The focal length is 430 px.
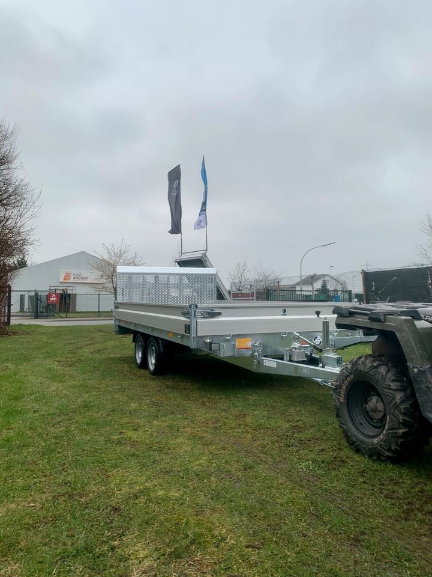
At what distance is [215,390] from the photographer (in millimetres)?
6559

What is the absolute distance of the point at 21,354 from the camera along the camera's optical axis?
10.8m

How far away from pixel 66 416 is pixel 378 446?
11.7 ft

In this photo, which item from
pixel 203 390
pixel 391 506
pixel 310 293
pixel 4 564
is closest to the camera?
pixel 4 564

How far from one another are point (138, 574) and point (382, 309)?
274 centimetres

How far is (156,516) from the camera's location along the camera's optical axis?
9.41ft

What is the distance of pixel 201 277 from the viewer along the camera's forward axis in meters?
10.0

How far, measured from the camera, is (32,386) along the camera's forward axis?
6.94m

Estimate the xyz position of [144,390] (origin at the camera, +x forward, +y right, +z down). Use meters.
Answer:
(6.61, -1.10, 1.57)

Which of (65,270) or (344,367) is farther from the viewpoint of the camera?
(65,270)

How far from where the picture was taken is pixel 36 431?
4.64 metres

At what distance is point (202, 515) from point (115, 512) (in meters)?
0.59

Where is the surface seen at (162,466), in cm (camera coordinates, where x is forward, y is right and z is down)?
(369, -46, 152)

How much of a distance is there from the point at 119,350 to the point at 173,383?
15.2ft

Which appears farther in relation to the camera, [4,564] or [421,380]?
[421,380]

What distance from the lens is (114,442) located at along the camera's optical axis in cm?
429

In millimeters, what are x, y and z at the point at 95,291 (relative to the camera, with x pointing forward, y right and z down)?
(41344, -11515, 316)

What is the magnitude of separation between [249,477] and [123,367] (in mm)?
5719

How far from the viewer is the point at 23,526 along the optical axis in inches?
108

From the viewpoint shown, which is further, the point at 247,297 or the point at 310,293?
the point at 310,293

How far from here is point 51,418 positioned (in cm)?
513

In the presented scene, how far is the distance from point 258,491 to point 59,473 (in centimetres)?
165

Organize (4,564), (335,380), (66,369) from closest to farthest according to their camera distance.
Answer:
(4,564), (335,380), (66,369)
